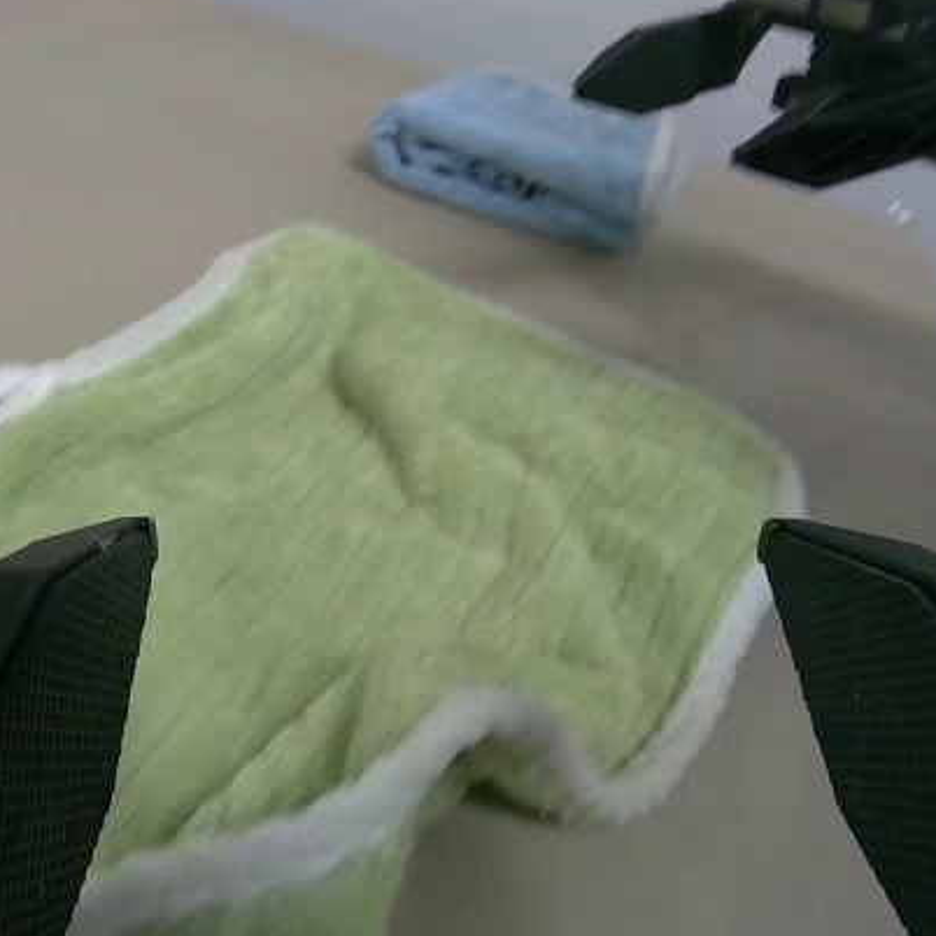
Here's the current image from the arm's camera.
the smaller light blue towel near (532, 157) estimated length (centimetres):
13.9
